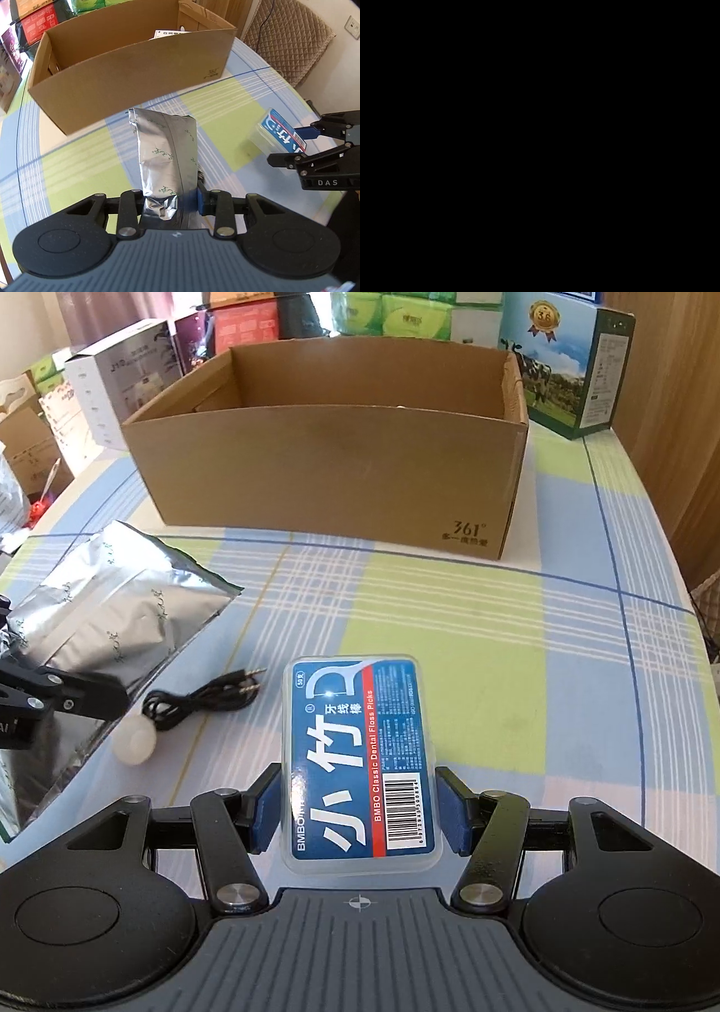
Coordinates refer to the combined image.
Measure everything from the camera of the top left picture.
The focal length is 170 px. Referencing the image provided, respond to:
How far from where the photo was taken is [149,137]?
105 mm

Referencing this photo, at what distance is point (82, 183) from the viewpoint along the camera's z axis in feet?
0.733

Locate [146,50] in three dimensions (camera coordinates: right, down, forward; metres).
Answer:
(-0.043, -0.123, 0.196)

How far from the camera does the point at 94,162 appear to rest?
0.240 metres

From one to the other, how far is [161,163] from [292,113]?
36.4cm

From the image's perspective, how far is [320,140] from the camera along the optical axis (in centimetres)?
29.9

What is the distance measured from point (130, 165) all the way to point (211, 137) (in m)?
0.139

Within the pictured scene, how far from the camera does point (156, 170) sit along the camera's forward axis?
0.341ft

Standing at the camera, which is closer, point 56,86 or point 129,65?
point 56,86

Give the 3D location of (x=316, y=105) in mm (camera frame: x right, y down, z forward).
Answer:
(763, -207, 682)

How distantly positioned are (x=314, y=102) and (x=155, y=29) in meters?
0.879

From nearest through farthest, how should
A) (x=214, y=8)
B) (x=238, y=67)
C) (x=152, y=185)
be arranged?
1. (x=152, y=185)
2. (x=238, y=67)
3. (x=214, y=8)

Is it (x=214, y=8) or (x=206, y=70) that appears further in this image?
(x=214, y=8)

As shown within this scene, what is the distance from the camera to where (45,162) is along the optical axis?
0.744ft

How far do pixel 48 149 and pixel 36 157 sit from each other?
0.109ft

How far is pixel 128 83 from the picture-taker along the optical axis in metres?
0.234

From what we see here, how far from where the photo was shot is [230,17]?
0.720 m
